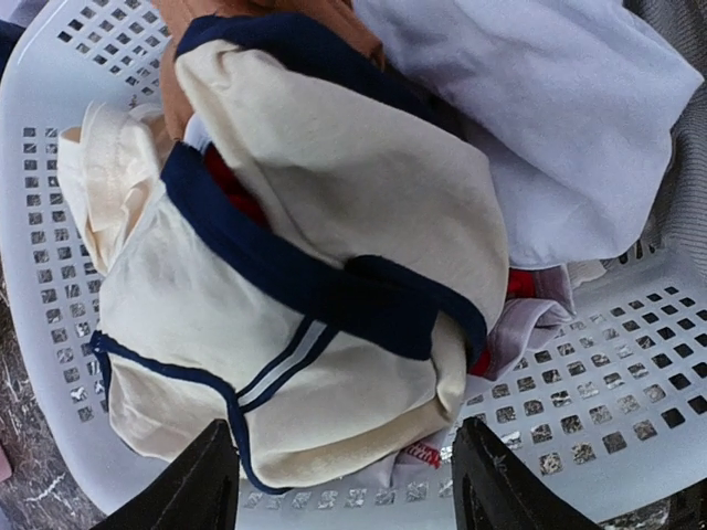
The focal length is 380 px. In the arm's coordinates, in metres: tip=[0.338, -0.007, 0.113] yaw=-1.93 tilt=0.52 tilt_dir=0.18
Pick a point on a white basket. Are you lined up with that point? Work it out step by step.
White basket: pixel (619, 375)
Going straight down, the gripper lands at: (355, 438)
Gap right in the picture ≈ 0.088 m
Gap up in the picture ≈ 0.013 m
Picture right, in the arm's axes = (cos(yaw), sin(yaw)) = (cos(-1.93), sin(-1.93)) = (-0.352, -0.936)
Picture up, in the arm's axes = (-sin(yaw), cos(yaw)) = (0.936, -0.352)
Move = gap right × picture right + gap up × picture up = 0.088 × (-0.352, -0.936) + 0.013 × (0.936, -0.352) = (-0.019, -0.087) m
New position = tip + move = (0.338, -0.007) + (-0.019, -0.087) = (0.319, -0.094) m
Distance to move = √((-0.019)² + (-0.087)²) = 0.089 m
Lined up (within 0.02 m)? 0.089 ≥ 0.02, so no
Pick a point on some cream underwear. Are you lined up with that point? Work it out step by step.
Cream underwear: pixel (322, 287)
Going straight down, the gripper lands at: (355, 438)
Gap right in the picture ≈ -0.004 m
Gap up in the picture ≈ 0.047 m
Picture right, in the arm's axes = (cos(yaw), sin(yaw)) = (cos(-1.93), sin(-1.93)) = (-0.352, -0.936)
Picture up, in the arm's axes = (-sin(yaw), cos(yaw)) = (0.936, -0.352)
Move = gap right × picture right + gap up × picture up = -0.004 × (-0.352, -0.936) + 0.047 × (0.936, -0.352) = (0.045, -0.013) m
New position = tip + move = (0.338, -0.007) + (0.045, -0.013) = (0.383, -0.020) m
Distance to move = √(0.045² + (-0.013)²) = 0.047 m
Lined up (within 0.02 m)? 0.047 ≥ 0.02, so no
